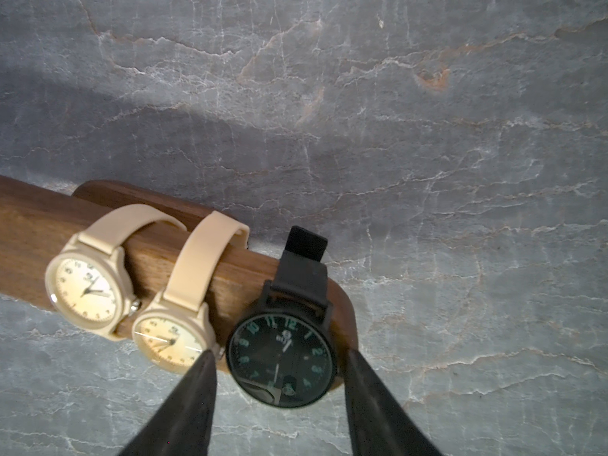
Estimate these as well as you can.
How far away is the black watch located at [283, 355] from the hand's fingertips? 0.8 cm
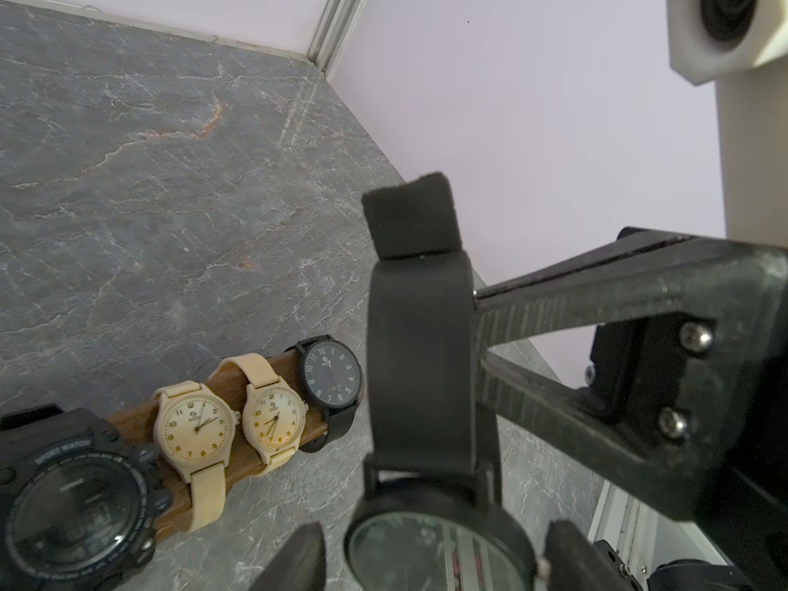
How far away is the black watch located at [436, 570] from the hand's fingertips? 1.5 cm
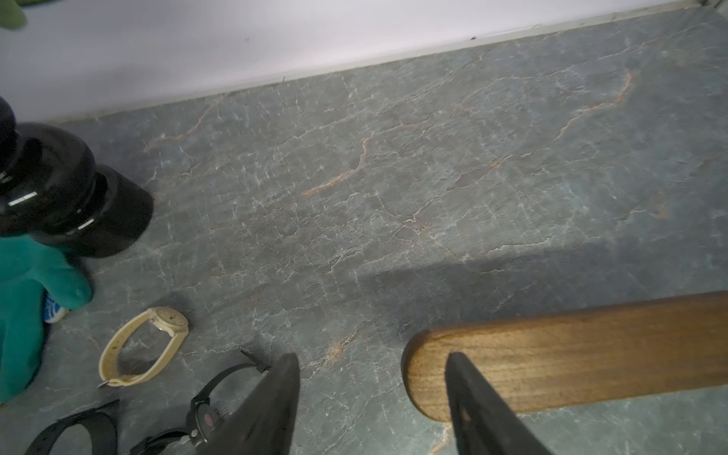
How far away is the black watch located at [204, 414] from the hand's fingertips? 19.8 cm
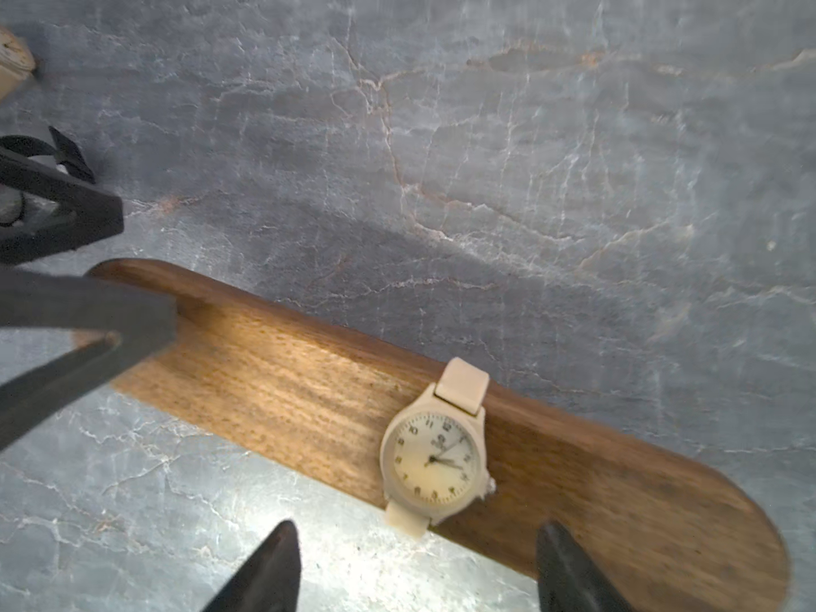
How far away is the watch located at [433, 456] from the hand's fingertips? 2.5 cm
